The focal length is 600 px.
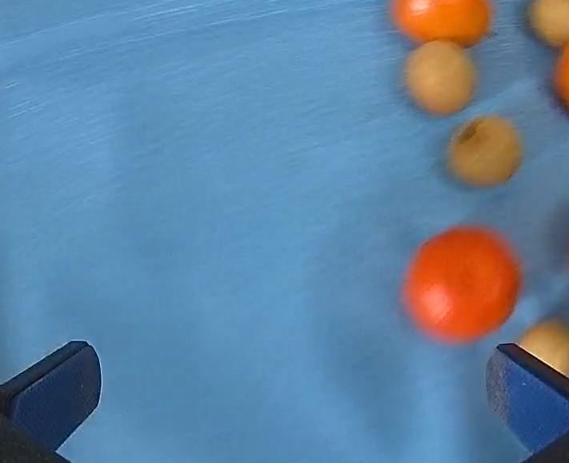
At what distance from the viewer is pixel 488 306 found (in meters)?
0.174

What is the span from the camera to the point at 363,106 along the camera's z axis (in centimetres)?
21.6

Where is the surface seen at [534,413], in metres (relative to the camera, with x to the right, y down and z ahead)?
(0.050, 0.037, 0.109)

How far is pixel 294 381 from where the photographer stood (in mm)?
187

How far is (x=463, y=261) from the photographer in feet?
0.576

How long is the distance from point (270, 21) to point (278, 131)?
0.163ft

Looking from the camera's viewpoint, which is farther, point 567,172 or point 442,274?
point 567,172

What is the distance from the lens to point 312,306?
19.4cm

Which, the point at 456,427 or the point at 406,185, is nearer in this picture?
the point at 456,427

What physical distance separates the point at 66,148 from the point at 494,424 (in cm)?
18.1

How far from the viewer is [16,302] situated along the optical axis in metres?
0.194

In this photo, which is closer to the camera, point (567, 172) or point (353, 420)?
point (353, 420)

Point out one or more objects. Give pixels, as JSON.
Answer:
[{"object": "tan fruit", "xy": [553, 346]}]

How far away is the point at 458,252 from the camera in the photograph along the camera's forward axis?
17.7 cm

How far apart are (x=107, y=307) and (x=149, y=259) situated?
2.2 centimetres

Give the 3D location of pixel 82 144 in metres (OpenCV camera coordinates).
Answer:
(-0.075, -0.032, 0.211)

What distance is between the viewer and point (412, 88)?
0.693 ft

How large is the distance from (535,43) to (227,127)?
134mm
